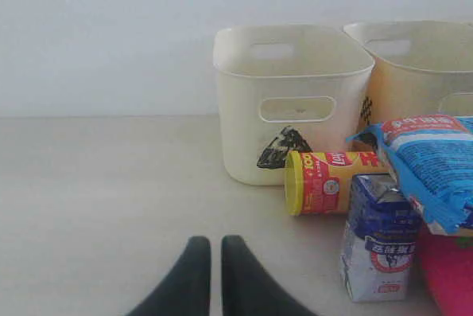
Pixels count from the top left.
> Which is nearer the gripper, the yellow tube or the white carton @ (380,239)?
The white carton.
